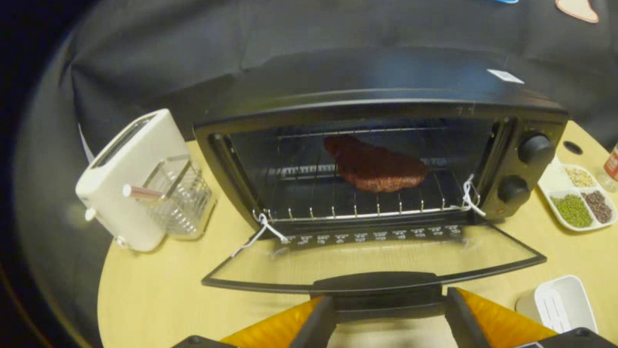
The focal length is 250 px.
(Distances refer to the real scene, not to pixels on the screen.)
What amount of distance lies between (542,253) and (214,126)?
0.410 meters

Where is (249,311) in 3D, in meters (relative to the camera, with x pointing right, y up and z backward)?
(-0.085, -0.179, -0.250)

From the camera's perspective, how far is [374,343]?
0.188 m

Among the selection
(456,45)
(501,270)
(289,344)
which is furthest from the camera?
(456,45)

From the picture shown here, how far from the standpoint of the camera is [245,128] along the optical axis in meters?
0.199

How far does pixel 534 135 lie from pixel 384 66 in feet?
0.577

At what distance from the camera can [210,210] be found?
39.7cm

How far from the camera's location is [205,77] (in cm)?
50.4

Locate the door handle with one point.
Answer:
[373, 282]

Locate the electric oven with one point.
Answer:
[382,158]

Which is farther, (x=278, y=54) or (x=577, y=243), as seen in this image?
(x=278, y=54)

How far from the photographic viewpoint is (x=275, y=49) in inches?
18.12

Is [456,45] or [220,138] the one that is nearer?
[220,138]

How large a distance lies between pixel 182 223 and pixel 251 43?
1.334 feet

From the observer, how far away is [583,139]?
317 mm

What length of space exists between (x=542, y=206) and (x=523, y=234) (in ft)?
0.258

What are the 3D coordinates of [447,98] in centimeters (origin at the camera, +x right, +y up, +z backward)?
(9.8, 6.7, -15.5)

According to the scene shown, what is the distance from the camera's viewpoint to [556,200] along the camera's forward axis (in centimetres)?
22.9

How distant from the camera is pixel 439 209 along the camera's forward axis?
268 millimetres
